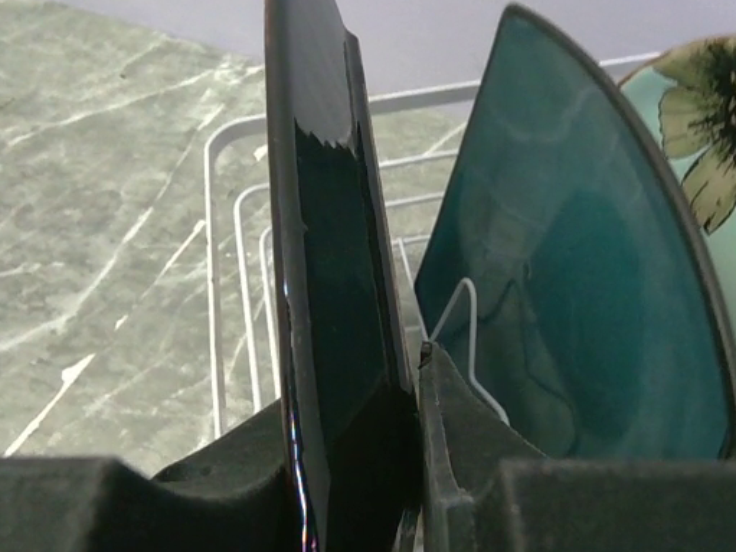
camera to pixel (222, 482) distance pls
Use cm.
7cm
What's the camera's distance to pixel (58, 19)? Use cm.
58cm
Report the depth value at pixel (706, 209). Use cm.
24cm
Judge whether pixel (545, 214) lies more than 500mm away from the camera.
no
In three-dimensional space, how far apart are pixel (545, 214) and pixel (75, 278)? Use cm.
32cm
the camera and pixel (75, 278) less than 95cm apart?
yes
